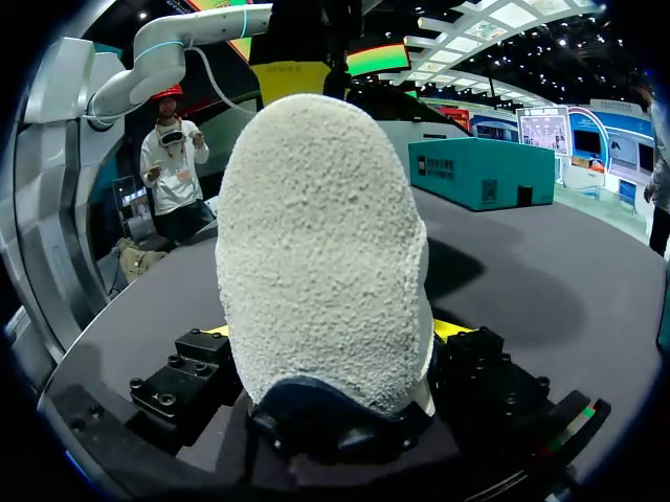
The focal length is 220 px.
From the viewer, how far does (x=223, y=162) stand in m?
2.348

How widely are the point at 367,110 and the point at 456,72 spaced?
4.945 meters

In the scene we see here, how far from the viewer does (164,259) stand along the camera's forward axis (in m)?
0.338

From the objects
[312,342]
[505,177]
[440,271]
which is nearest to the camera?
[312,342]

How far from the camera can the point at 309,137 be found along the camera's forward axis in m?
0.051

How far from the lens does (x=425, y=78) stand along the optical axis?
461.8 cm

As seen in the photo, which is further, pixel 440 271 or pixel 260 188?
pixel 440 271

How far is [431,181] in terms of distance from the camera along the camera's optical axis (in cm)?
52.7

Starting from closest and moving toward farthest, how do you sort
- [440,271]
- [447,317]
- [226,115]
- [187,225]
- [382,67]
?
1. [447,317]
2. [440,271]
3. [187,225]
4. [226,115]
5. [382,67]

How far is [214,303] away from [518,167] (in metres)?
0.555

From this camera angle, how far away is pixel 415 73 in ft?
15.073

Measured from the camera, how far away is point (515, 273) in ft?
0.556

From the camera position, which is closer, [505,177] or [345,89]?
[345,89]

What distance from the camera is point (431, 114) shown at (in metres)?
2.327

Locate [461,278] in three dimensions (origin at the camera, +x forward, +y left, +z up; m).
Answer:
(0.184, -0.114, -0.036)

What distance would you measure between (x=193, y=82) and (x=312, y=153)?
4397mm

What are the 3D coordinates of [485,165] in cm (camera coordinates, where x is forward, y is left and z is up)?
(32.8, -26.7, 13.8)

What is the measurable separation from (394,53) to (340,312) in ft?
23.191

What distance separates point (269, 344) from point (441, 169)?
0.524m

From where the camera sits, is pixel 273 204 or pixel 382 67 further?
pixel 382 67

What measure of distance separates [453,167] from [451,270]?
0.307 m

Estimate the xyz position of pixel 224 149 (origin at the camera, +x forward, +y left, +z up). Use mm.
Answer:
(2309, 1420, 1130)

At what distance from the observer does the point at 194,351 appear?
0.063 meters
